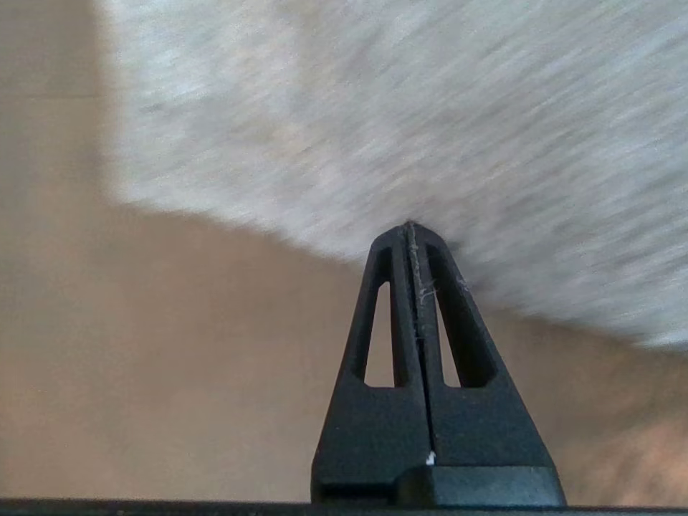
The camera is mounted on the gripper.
<question>Is the point at x=332, y=87 at a shallower depth than the point at x=444, y=81? Return JSON.</question>
<answer>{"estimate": false}</answer>
<question>How much distance lies between the point at x=124, y=362 and the point at x=355, y=180, point to point? [cm] Return JSON.</question>
<answer>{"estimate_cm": 20.2}</answer>
<question>So how far away from us is the point at x=170, y=480 in this picture? [cm] Return JSON.</question>
<answer>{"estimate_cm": 26.2}</answer>
<question>Along the viewing direction, how far away is the point at x=355, y=180? [cm] Return JSON.</question>
<answer>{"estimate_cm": 13.8}</answer>
<question>Which of the point at x=629, y=360 and the point at x=124, y=362 is at the front, depth-wise? Return JSON.</question>
<answer>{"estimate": "point at x=629, y=360"}</answer>
<question>how far is it the point at x=332, y=87 to the point at x=554, y=402
[cm] Return JSON.</question>
<answer>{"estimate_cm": 11.0}</answer>
